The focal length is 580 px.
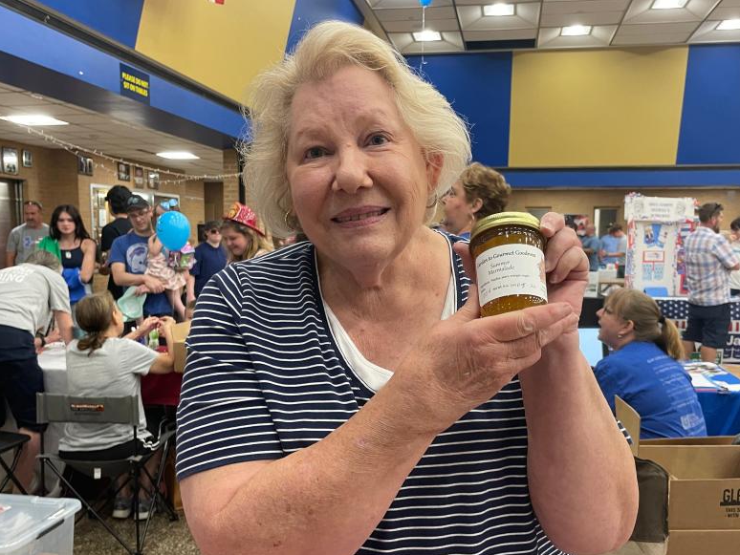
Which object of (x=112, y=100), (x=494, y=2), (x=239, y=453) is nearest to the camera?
(x=239, y=453)

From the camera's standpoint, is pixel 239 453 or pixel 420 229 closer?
pixel 239 453

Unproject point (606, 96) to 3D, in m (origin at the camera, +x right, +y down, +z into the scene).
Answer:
(4.71, -3.59, 11.47)

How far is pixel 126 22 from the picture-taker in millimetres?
4511

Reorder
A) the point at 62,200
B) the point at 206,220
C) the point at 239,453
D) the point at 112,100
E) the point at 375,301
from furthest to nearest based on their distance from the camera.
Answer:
1. the point at 206,220
2. the point at 62,200
3. the point at 112,100
4. the point at 375,301
5. the point at 239,453

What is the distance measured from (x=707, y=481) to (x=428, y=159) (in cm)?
148

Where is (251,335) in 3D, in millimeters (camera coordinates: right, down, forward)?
(-168, 84, 835)

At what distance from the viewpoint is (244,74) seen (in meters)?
6.47

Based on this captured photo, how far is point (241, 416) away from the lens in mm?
763

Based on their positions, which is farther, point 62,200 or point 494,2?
point 62,200

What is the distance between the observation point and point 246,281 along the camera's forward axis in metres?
0.91

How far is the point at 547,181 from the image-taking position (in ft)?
38.8

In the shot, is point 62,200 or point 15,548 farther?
point 62,200

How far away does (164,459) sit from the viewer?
3160 millimetres

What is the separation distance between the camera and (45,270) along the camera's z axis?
351 cm

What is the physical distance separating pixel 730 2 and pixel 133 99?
9.18 m

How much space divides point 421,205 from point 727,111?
12.7 metres

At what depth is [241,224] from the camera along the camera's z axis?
435cm

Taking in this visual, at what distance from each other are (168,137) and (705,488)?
29.3ft

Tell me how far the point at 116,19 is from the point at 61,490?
3.28 metres

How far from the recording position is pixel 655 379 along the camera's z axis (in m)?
2.44

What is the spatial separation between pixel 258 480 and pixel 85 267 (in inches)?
202

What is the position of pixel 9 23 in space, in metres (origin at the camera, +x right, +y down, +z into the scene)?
(-2.14, -1.51, 3.61)
